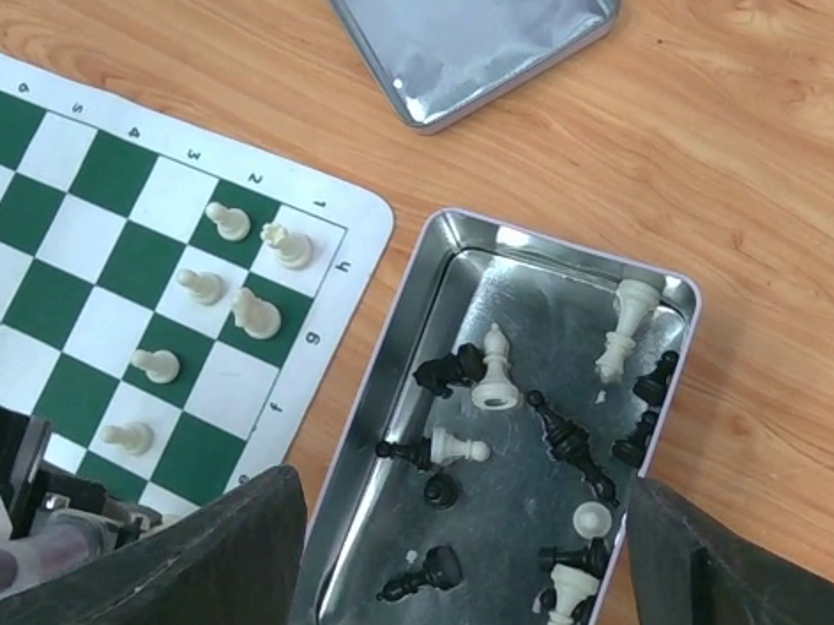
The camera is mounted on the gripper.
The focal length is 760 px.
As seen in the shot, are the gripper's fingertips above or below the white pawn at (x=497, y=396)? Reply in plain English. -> In the shot, the gripper's fingertips are below the white pawn at (x=497, y=396).
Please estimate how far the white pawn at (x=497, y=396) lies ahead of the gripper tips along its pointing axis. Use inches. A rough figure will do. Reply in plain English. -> The approach depth from the fingertips to the white pawn at (x=497, y=396) is about 5 inches.
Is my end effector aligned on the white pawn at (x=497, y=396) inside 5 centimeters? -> No
